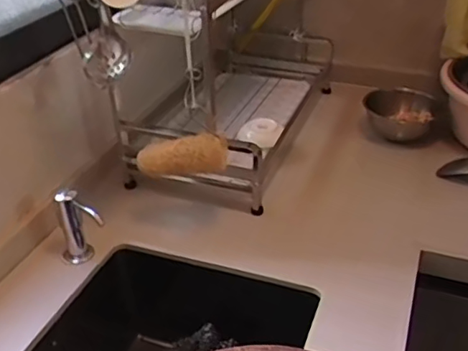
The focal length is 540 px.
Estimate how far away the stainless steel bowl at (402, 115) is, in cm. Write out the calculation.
Edges: (362, 104), (434, 104)
True span ~ 15.3 cm
Span in pixels = 434 - 362 = 72 px
Depth = focal length * true span / span in pixels = 540 * 15.3 / 72 = 114.8 cm
